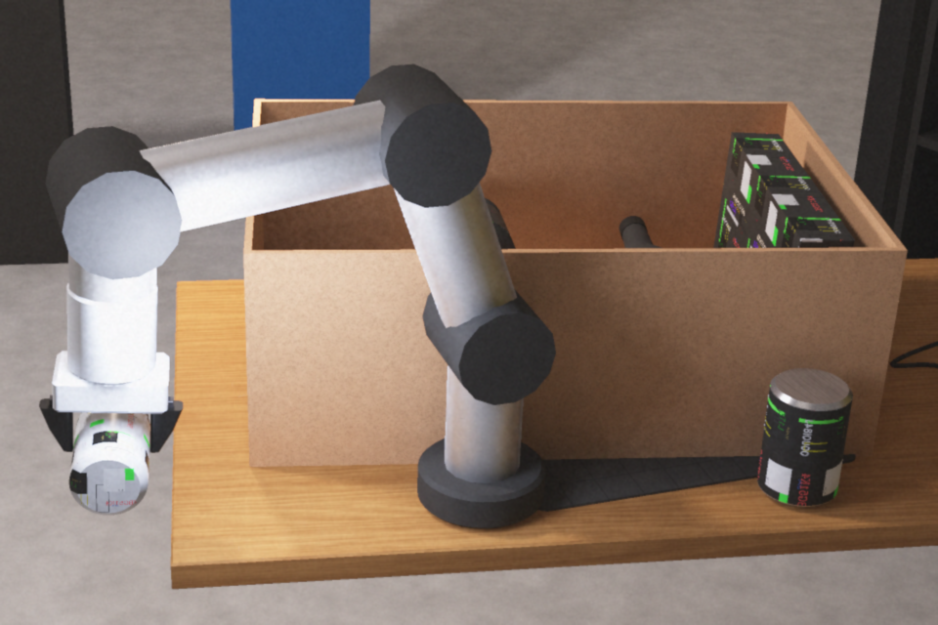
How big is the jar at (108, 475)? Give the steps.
Real span ~ 8.3 cm
Edge pixels: (107, 515), (111, 413)
Apparent span = sqrt((111 - 107)**2 + (515 - 413)**2) = 102 px
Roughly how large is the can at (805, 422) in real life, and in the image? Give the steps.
Real span ~ 12.7 cm
Edge pixels: (792, 506), (814, 369)
Apparent span = sqrt((814 - 792)**2 + (506 - 369)**2) = 139 px
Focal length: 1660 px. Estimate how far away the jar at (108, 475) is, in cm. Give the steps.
Distance = focal length * real span / apparent span = 1660 * 8.3 / 102 = 135.1 cm
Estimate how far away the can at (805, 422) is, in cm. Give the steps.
Distance = focal length * real span / apparent span = 1660 * 12.7 / 139 = 151.7 cm
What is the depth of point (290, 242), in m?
1.88
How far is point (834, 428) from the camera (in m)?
1.48
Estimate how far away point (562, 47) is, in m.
5.02
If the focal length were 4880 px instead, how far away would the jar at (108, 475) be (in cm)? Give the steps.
Distance = focal length * real span / apparent span = 4880 * 8.3 / 102 = 397.1 cm
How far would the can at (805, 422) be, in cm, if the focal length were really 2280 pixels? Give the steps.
Distance = focal length * real span / apparent span = 2280 * 12.7 / 139 = 208.3 cm
